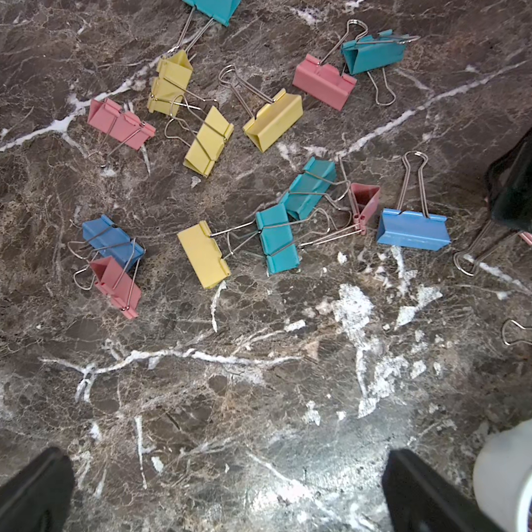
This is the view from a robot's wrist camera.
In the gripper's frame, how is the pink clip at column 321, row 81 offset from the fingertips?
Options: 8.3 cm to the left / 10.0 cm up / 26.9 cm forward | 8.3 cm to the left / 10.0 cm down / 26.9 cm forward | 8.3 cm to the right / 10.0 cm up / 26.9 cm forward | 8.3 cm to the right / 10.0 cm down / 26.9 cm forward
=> 8.3 cm to the right / 10.0 cm up / 26.9 cm forward
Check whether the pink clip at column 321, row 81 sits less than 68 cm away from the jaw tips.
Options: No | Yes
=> Yes
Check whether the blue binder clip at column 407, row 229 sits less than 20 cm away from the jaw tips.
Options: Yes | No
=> No
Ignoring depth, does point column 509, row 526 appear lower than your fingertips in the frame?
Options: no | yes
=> yes
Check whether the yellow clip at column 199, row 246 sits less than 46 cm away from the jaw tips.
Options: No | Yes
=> Yes
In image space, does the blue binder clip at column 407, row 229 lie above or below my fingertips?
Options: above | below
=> above
